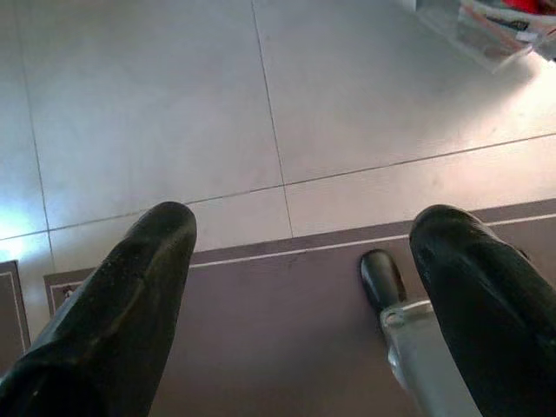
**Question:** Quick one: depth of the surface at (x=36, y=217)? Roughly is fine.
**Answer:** 78 centimetres

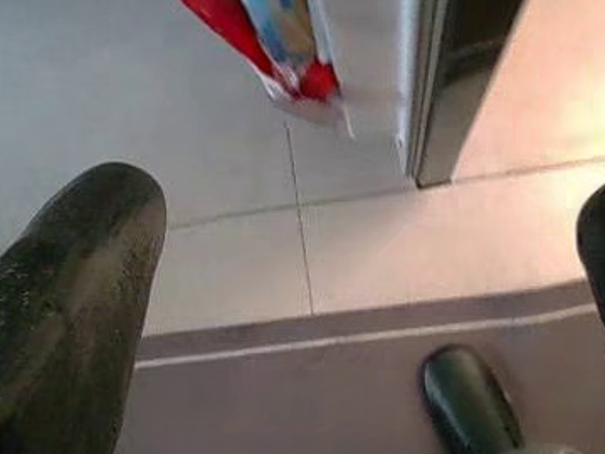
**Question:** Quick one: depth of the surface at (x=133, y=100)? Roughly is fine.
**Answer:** 72 centimetres

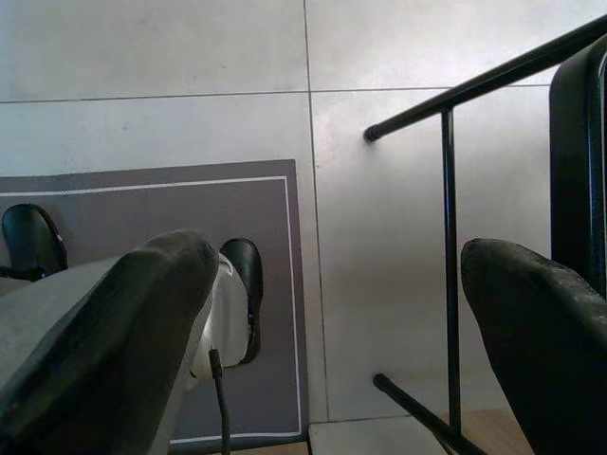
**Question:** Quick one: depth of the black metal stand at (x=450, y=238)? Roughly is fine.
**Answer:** 47 centimetres

